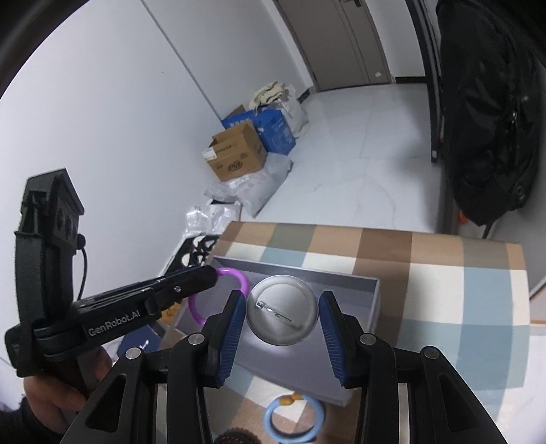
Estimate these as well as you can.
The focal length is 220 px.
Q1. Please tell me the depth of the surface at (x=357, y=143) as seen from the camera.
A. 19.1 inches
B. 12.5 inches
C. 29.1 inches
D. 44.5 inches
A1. D

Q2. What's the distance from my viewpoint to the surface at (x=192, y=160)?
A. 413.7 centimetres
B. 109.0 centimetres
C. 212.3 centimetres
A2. B

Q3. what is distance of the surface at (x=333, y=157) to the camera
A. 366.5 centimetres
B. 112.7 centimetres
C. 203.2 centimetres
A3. B

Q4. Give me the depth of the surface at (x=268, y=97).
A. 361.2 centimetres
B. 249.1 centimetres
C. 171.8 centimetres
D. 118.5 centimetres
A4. D

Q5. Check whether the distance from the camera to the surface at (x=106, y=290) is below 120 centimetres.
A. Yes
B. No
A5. A

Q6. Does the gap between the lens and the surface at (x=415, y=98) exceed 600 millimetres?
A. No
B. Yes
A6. B

